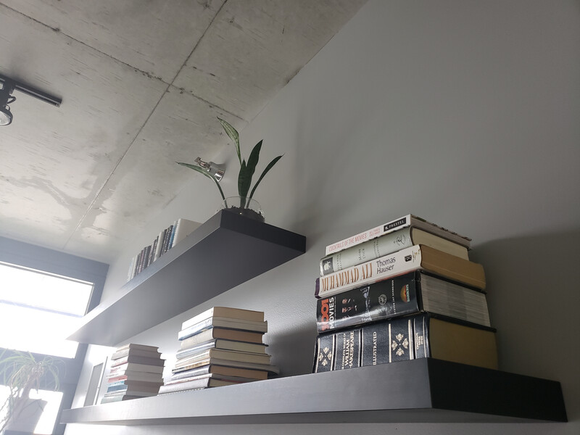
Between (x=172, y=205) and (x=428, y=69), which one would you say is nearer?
(x=428, y=69)

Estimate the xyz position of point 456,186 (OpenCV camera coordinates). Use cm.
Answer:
(38, -7, 103)

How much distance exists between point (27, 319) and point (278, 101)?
116 inches

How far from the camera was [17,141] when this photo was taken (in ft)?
8.43

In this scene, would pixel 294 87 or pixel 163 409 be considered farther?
pixel 294 87

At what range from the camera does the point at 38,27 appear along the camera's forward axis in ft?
6.07

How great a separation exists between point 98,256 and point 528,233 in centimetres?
385

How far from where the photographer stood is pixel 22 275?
3.76 m

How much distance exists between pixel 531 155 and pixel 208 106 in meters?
1.66

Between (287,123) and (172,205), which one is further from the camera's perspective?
(172,205)

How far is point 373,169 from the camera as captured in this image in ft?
4.27

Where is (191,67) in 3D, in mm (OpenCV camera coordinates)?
(-438, -668, 2002)

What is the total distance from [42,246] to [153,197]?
60.9 inches

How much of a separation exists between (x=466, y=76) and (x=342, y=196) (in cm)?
49

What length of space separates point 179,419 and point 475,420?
101cm

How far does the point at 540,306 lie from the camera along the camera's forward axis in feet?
2.61

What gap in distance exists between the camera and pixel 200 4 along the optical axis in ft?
5.61

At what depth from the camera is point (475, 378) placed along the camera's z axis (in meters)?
0.63

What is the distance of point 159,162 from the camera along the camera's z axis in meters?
2.67

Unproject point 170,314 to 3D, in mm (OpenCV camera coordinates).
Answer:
(-618, 498, 2311)

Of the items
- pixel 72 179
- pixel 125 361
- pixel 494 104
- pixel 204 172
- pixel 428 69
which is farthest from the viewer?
pixel 72 179

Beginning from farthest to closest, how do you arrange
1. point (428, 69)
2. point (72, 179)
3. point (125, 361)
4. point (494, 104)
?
point (72, 179) → point (125, 361) → point (428, 69) → point (494, 104)

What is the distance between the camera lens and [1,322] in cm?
353
